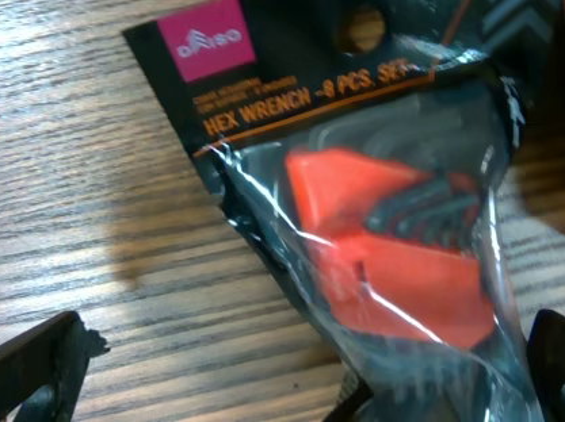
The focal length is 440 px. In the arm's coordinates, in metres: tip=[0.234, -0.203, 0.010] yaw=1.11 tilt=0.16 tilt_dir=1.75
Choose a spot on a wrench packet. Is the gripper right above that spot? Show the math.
Wrench packet: at (343, 79)
Spot straight below the gripper: (304, 329)
Gap right in the image ≈ 0.009 m
Gap up in the image ≈ 0.052 m
Image right, in the arm's axes = (cos(yaw), sin(yaw)) = (cos(1.11), sin(1.11)) = (0.445, 0.896)
Image up, in the arm's axes = (-sin(yaw), cos(yaw)) = (-0.896, 0.445)
Move = gap right * image right + gap up * image up = 0.009 * (0.445, 0.896) + 0.052 * (-0.896, 0.445) = (-0.043, 0.031) m
Goal = tip + move = (0.234, -0.203) + (-0.043, 0.031) = (0.191, -0.172) m
Distance to move = sqrt((-0.043)^2 + 0.031^2) = 0.053 m
Lined up (within 0.02 m)? 0.053 >= 0.02, so no
